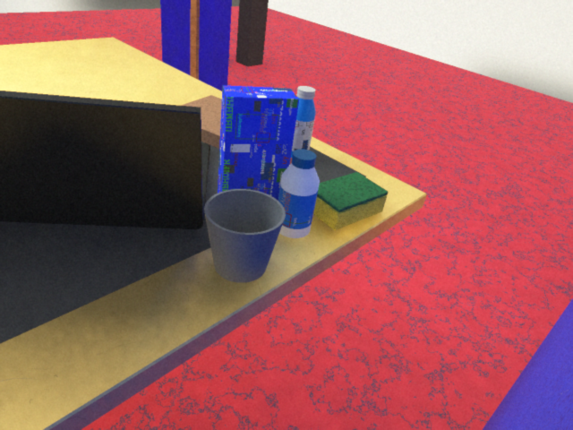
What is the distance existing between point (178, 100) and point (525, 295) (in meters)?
1.466

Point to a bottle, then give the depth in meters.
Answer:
(299,193), 0.550 meters

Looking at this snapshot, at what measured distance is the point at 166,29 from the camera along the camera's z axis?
7.537 feet

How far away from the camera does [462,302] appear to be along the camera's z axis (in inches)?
62.34

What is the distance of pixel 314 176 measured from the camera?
552 mm

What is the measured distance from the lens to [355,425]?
1.137 m

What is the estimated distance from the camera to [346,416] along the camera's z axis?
1.154m

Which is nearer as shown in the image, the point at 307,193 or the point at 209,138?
the point at 307,193

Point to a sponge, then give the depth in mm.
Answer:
[348, 200], 617 mm

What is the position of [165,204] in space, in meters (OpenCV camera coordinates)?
(-0.145, -0.012, 0.518)

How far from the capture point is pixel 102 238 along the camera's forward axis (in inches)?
21.17

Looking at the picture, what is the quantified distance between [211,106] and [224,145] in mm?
363

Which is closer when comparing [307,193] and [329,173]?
[307,193]

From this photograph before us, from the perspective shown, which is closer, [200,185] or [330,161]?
[200,185]

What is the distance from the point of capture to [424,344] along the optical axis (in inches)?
54.91

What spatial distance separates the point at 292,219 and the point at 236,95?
17.1cm

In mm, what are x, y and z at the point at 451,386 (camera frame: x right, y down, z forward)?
(485, 503, 1275)

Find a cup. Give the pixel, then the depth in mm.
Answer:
(243, 217), 535 mm

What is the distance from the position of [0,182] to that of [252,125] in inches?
11.16

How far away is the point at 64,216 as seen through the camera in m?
0.535
